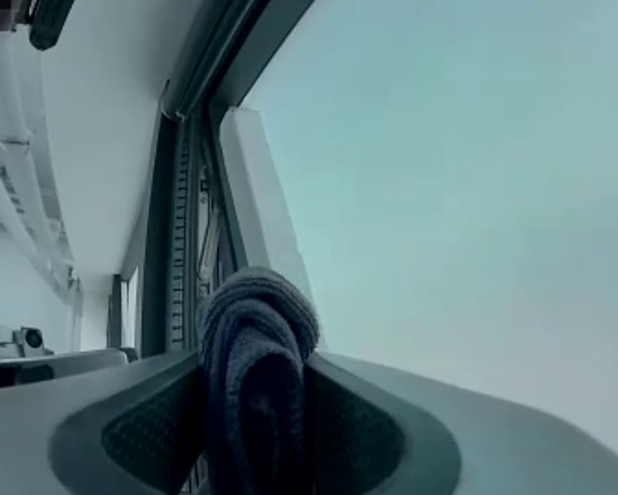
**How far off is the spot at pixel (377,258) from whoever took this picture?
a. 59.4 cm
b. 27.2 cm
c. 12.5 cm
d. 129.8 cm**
b

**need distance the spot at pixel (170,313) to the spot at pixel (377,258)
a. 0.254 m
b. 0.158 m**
a

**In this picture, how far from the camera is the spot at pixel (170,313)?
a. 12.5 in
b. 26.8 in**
a

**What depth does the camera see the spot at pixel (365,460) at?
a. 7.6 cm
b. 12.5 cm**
a

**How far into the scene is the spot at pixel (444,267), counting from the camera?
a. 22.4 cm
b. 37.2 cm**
a

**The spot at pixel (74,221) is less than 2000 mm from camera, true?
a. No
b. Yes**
b

